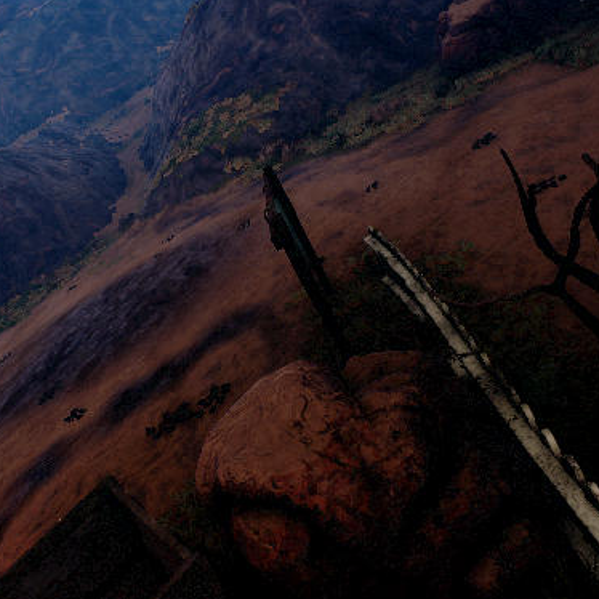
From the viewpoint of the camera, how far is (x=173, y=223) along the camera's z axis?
22.4 m

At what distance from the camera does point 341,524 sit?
9.39 feet

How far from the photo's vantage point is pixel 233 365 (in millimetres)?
8396

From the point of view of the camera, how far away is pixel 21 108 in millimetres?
54738

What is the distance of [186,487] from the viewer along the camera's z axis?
6.20 m

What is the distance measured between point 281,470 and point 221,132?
2311 cm

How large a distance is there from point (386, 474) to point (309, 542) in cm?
63

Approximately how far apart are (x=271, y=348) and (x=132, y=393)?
311 centimetres

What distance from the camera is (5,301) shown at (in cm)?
2594

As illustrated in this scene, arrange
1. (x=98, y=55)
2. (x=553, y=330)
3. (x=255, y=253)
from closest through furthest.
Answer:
(x=553, y=330)
(x=255, y=253)
(x=98, y=55)

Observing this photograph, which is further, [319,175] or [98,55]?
[98,55]

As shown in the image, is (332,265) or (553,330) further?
(332,265)

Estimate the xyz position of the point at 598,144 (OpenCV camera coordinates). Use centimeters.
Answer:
(464, -234, 920)

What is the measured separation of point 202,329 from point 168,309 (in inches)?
103

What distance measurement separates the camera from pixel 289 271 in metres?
10.9

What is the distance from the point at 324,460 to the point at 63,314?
18039 mm

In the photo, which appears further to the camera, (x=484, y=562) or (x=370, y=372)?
(x=370, y=372)

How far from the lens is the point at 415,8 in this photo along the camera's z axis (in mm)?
24586

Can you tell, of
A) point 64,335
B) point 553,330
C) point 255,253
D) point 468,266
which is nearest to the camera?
point 553,330

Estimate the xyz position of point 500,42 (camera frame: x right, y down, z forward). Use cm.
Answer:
(577, -740, 1721)

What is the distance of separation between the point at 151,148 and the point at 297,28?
49.1 ft

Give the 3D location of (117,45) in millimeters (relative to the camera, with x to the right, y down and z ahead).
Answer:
(-19738, -26776, 56847)

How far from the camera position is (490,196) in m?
9.45
